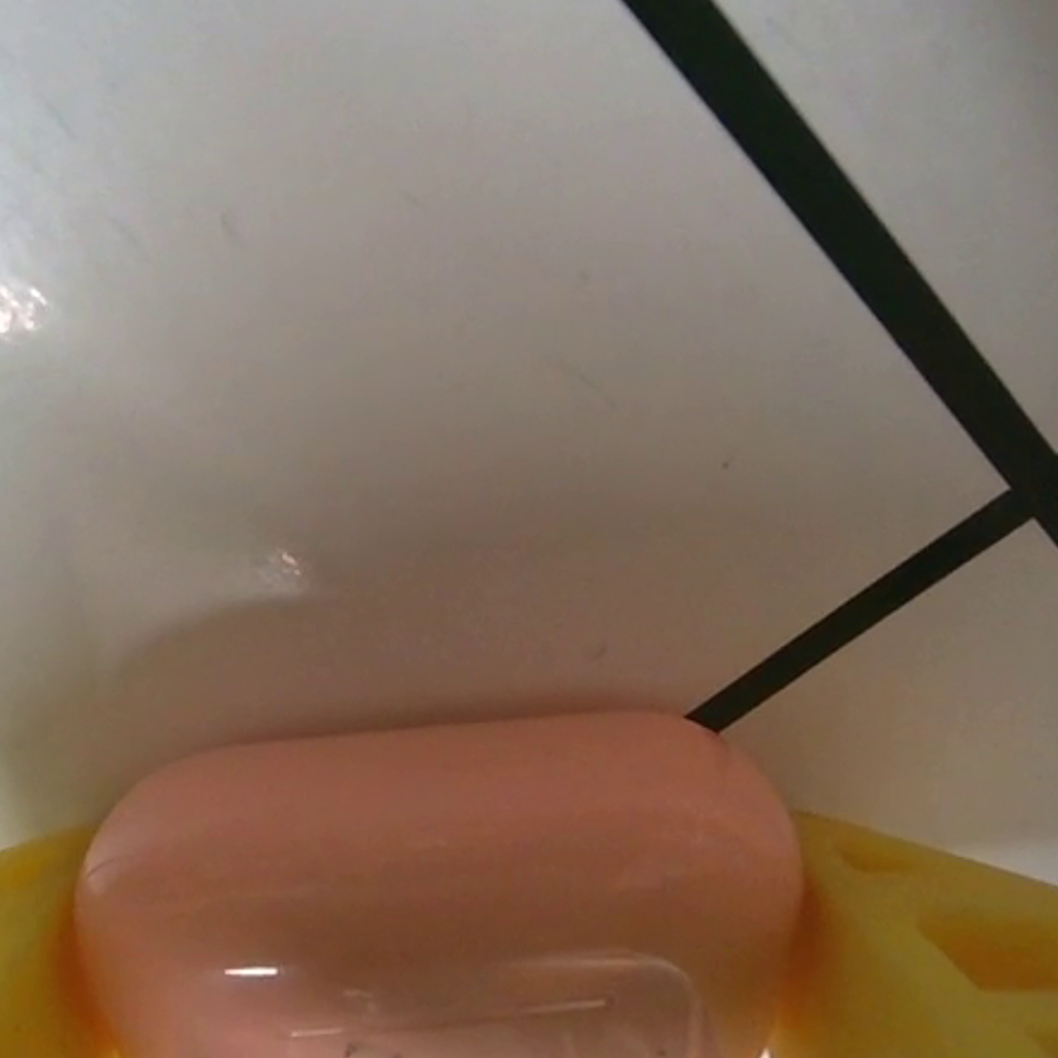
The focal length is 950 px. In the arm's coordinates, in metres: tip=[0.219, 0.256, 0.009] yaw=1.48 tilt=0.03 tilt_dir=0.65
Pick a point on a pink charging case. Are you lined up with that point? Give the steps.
Pink charging case: at (441, 896)
Where the gripper would land: (436, 871)
Error right in the picture ~ -0.001 m
Error up in the picture ~ 0.017 m, ignoring height (the point only appears below the landing spot because of the viewpoint)
Picture right, in the arm's axes = (cos(yaw), sin(yaw)) = (cos(1.48), sin(1.48)) = (0.091, 0.996)
Picture up, in the arm's axes = (-sin(yaw), cos(yaw)) = (-0.996, 0.091)
Move = error right * picture right + error up * picture up = -0.001 * (0.091, 0.996) + 0.017 * (-0.996, 0.091) = (-0.017, 0.001) m
New position = tip + move = (0.219, 0.256) + (-0.017, 0.001) = (0.202, 0.257) m
Distance to move = sqrt((-0.017)**2 + 0.001**2) = 0.017 m
Lined up (within 0.02 m)? 0.017 < 0.02, so yes
